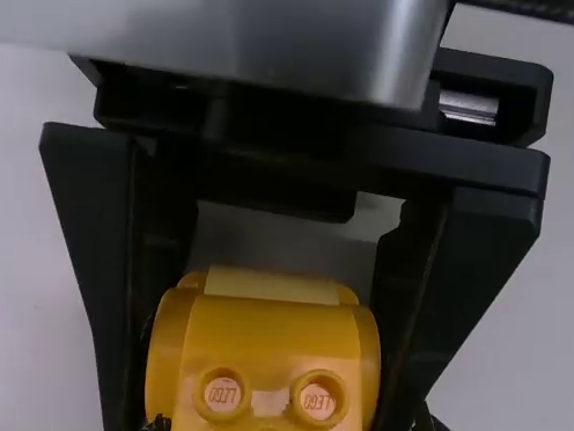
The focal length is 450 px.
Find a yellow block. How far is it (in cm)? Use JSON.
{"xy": [267, 380], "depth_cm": 8.4}
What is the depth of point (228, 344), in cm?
8.7
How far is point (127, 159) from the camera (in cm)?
8.6
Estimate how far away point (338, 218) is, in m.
0.150
